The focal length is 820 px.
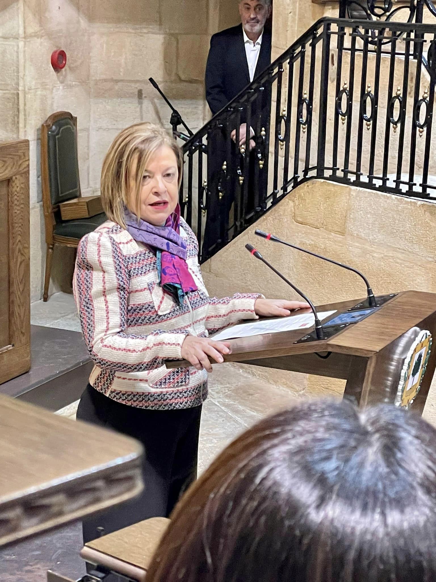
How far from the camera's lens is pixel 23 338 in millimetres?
3916

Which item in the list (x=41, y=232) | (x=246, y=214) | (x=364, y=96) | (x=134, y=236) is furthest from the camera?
(x=41, y=232)

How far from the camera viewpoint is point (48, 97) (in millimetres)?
5641

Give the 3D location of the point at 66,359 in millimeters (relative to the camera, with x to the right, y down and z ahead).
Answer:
(-771, 350, 4195)

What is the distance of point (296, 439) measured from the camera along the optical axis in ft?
1.69

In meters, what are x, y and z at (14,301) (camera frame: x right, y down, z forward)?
(-0.94, 0.05, 3.81)

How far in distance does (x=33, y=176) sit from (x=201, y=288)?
144 inches

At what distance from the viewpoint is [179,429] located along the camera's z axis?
2174mm

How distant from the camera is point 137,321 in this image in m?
2.12

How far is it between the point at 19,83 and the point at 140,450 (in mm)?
4947

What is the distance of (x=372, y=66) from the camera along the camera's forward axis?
4754mm

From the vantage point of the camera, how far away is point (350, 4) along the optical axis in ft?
15.4

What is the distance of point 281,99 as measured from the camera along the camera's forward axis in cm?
467

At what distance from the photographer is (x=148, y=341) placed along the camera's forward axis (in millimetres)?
2029

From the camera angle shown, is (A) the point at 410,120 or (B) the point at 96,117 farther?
(B) the point at 96,117

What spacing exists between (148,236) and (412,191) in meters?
1.96

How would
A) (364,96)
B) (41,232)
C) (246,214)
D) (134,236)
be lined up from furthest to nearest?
(41,232) → (246,214) → (364,96) → (134,236)

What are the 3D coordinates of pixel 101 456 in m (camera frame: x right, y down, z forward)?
(-0.11, 0.16, 0.78)

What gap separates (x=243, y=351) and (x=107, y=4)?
481 centimetres

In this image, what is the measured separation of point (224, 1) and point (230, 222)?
67.4 inches

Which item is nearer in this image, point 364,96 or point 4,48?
point 364,96

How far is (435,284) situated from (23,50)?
3.18m

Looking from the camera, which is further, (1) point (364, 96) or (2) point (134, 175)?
(1) point (364, 96)
